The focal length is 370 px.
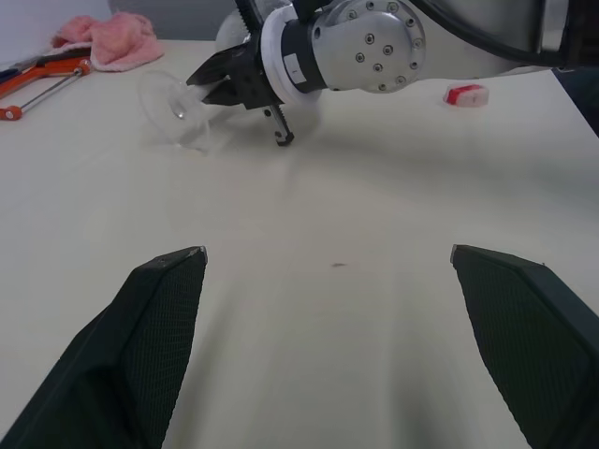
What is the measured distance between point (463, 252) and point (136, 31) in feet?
2.17

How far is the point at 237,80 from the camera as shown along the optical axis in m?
0.27

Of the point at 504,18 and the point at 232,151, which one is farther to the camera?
the point at 232,151

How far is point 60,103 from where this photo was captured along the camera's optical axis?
0.43 m

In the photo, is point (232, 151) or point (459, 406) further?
point (232, 151)

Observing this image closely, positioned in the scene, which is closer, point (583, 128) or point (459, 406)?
point (459, 406)

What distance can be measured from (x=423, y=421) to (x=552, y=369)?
85 millimetres

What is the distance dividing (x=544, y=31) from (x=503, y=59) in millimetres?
21

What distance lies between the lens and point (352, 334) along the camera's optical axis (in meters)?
0.17

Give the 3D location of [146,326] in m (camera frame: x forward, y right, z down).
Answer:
(0.066, -0.027, 0.017)

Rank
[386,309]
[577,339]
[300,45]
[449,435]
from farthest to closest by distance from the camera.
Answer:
[300,45]
[386,309]
[449,435]
[577,339]

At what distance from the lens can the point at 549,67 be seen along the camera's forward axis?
0.627 feet

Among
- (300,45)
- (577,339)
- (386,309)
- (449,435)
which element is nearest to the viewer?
(577,339)

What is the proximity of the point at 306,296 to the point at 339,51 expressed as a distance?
154mm

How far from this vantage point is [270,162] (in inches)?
11.44

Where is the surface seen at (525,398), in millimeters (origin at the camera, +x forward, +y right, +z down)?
(71, 44, 33)

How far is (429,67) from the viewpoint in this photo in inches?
8.50

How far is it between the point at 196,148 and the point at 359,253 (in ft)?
0.59

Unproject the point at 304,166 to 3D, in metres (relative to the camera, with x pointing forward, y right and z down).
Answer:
(0.282, 0.005, -0.048)

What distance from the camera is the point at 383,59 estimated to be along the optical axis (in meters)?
0.22

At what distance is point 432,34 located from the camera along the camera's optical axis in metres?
0.20

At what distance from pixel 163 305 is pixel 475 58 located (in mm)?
210

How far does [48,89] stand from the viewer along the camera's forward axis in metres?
0.45
